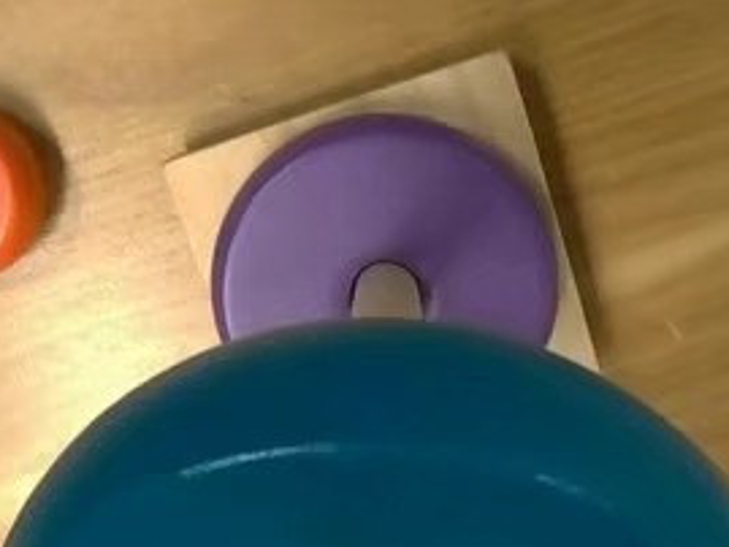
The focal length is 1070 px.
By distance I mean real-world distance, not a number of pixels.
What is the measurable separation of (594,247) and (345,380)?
206mm

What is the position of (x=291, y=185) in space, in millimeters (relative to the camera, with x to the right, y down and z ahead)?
(-16, -19, 231)

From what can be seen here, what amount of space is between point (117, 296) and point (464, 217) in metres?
0.10

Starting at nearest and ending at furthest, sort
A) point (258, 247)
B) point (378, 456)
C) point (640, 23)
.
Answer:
1. point (378, 456)
2. point (258, 247)
3. point (640, 23)

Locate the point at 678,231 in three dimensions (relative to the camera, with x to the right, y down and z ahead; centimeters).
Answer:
(7.9, -1.0, 26.9)

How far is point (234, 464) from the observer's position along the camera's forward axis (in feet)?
0.23

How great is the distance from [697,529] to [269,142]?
18.5 centimetres

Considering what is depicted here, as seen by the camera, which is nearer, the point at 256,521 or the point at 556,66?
the point at 256,521

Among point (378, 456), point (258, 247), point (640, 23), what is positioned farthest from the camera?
point (640, 23)

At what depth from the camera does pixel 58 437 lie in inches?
11.12

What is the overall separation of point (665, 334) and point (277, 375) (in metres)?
0.22

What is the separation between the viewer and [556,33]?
0.26 metres

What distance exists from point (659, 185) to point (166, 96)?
12.4 cm

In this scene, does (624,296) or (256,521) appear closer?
(256,521)

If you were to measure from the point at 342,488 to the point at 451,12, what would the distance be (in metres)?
0.20

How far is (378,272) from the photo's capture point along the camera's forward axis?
0.756 ft

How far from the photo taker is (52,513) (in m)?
0.08

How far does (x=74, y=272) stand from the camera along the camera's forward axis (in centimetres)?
27.3

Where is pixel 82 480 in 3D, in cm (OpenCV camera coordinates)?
(-2.0, 1.5, 7.6)

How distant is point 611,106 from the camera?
263 millimetres

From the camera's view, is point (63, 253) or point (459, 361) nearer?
point (459, 361)

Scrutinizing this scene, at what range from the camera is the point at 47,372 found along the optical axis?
0.28 meters

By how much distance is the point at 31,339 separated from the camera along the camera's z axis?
277mm
